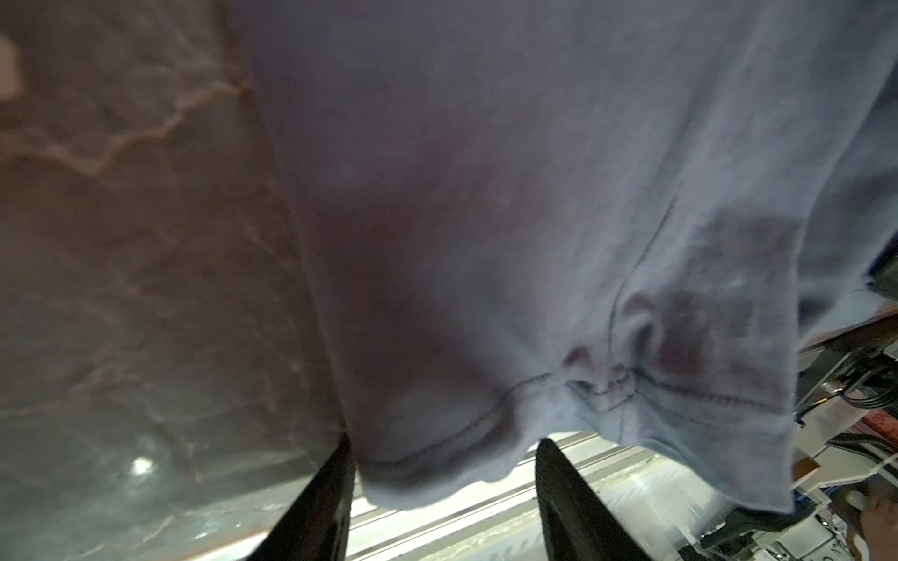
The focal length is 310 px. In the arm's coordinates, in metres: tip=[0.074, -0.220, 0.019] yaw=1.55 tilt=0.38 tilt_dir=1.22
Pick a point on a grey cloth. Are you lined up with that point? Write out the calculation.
Grey cloth: pixel (594, 190)
Spot straight below the gripper: (446, 455)
Error right in the image ≈ 0.032 m
Error up in the image ≈ 0.073 m
Image right, in the arm's axes = (cos(yaw), sin(yaw)) = (cos(1.55), sin(1.55)) = (0.021, 1.000)
Image up, in the arm's axes = (-sin(yaw), cos(yaw)) = (-1.000, 0.021)
Move = error right × image right + error up × image up = 0.032 × (0.021, 1.000) + 0.073 × (-1.000, 0.021) = (-0.072, 0.034) m
Goal = tip + move = (0.074, -0.220) + (-0.072, 0.034) = (0.002, -0.186) m
Length of the move = √((-0.072)² + 0.034²) = 0.080 m
Lined up (within 0.02 m)? 0.080 ≥ 0.02, so no
